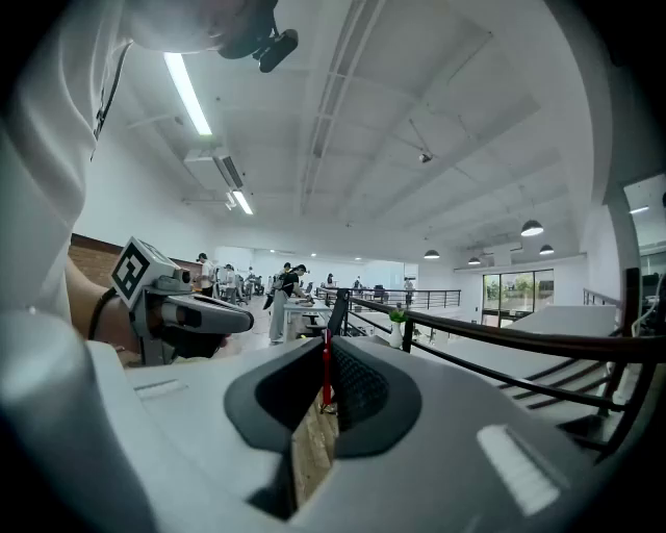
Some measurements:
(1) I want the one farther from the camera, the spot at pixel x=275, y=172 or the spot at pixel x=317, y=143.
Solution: the spot at pixel x=275, y=172
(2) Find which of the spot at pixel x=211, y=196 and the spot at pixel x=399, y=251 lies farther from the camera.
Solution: the spot at pixel x=399, y=251
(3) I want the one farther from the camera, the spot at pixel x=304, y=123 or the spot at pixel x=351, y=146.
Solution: the spot at pixel x=351, y=146
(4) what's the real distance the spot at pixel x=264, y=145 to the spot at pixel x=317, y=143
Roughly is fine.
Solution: 1.0 metres
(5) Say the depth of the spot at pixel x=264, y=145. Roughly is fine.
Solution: 2.4 metres
